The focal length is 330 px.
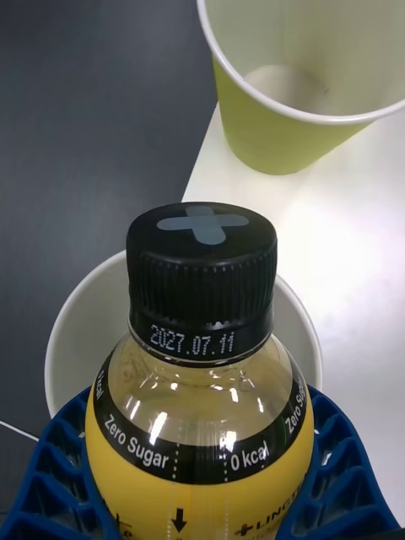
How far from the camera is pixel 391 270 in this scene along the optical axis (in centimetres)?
46.6

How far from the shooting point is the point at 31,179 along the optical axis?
49.9 cm

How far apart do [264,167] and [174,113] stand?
161mm

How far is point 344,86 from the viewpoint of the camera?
1.356 ft

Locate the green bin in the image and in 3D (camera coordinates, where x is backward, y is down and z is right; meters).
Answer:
(291, 84), at (-0.472, -0.268, 0.129)

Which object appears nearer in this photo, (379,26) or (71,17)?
(379,26)

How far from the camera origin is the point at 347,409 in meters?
0.468

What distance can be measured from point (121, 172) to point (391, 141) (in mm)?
391

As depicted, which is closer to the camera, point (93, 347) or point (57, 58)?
point (93, 347)

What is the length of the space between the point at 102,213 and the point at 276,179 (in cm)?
25.8

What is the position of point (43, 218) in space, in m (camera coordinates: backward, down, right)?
(-0.498, -0.080, -0.238)

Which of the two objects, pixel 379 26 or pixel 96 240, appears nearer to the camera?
pixel 379 26

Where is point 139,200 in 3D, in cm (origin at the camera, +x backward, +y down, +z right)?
(-48.7, -10.5, -9.0)

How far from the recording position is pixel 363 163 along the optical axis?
0.467m

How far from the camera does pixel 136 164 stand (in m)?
0.488

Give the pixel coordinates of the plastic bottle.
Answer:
(201, 388)

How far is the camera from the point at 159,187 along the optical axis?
0.484m

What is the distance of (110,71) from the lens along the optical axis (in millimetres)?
492

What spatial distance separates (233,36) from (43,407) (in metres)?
0.565
